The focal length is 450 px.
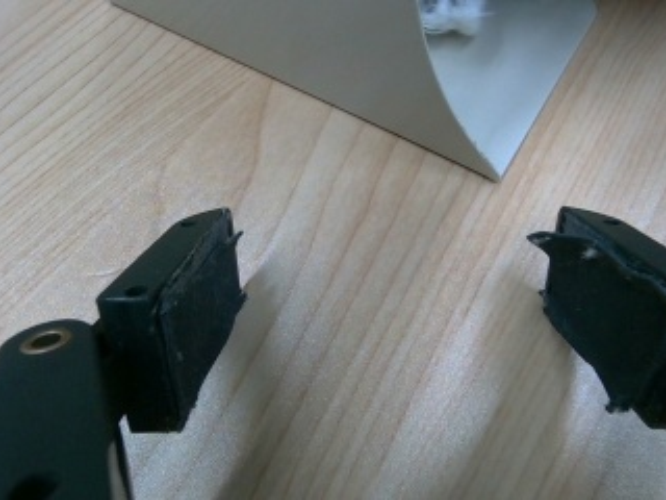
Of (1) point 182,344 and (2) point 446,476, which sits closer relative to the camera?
(1) point 182,344

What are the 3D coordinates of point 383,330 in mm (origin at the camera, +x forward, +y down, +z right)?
(102, 18, 12)

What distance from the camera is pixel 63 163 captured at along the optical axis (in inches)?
4.99

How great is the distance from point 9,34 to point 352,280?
0.451 feet

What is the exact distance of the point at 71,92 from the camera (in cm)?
13.8

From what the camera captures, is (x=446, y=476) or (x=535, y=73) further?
(x=535, y=73)

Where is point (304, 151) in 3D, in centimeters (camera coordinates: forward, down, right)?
(12.4, -2.7, -0.7)

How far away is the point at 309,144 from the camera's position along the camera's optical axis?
125 mm

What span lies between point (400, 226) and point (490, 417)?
0.05m

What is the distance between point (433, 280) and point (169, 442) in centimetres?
6.7

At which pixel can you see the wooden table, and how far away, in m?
[46, 134], 0.131 m

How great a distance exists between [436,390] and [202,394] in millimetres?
50

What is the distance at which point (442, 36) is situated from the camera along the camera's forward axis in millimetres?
139

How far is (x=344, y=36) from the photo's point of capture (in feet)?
0.35

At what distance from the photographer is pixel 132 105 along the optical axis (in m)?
0.13

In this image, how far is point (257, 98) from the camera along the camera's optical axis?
0.436 ft

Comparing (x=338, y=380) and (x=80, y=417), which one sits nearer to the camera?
(x=80, y=417)

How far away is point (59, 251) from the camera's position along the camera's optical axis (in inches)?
4.53
